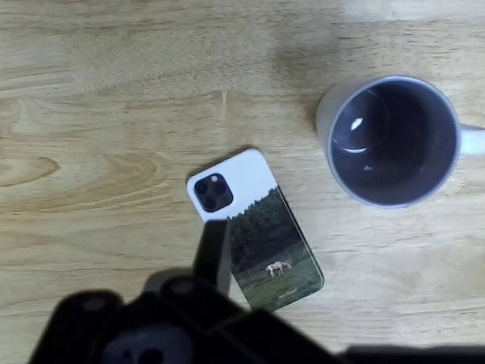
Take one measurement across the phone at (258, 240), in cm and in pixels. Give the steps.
True span ~ 15.3 cm
Opposite edges: (218, 161), (290, 303)
Apparent span = sqrt((290 - 218)**2 + (303 - 161)**2) = 159 px
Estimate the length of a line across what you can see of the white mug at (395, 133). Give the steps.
True span ~ 8.7 cm
Opposite edges: (356, 82), (438, 189)
Apparent span = sqrt((438 - 356)**2 + (189 - 82)**2) = 135 px
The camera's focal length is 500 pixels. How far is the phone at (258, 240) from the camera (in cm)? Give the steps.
Distance = focal length * true span / apparent span = 500 * 15.3 / 159 = 48.1 cm
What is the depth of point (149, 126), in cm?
43.0
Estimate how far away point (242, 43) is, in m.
0.415
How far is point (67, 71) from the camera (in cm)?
41.7
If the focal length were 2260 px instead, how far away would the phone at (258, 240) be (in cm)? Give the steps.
Distance = focal length * true span / apparent span = 2260 * 15.3 / 159 = 217.5 cm
